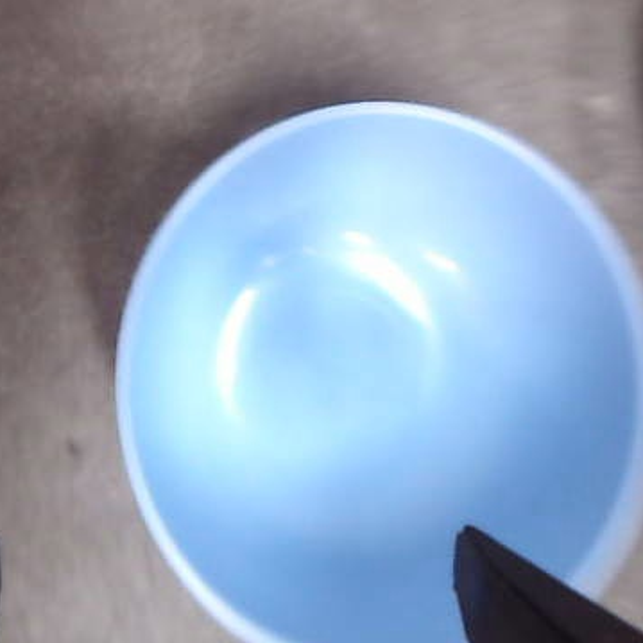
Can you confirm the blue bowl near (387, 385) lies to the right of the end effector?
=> Yes
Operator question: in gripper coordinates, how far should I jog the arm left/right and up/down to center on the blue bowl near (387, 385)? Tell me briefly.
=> Shift 4.6cm right and 2.2cm down.
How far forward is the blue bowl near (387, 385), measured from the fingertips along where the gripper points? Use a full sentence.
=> The approach-axis offset between the TCP and the blue bowl near (387, 385) is 12.2cm.
